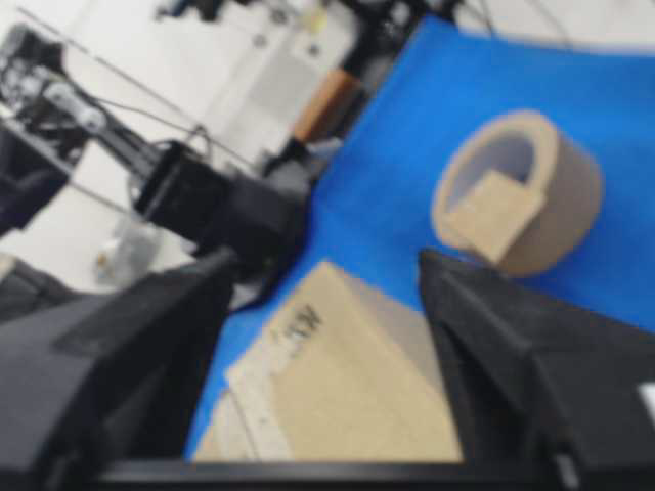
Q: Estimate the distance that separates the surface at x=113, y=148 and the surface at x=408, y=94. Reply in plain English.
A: Roughly 35.9 centimeters in a straight line.
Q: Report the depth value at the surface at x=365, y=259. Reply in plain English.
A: Its depth is about 59.4 centimeters.
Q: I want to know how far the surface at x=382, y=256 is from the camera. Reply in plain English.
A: 57.3 centimeters, roughly.
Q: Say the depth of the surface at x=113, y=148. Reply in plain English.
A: It's 78.6 centimeters away.
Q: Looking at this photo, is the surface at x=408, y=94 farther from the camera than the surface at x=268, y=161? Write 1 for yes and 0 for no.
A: 0
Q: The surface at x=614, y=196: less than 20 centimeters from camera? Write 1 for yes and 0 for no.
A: 0
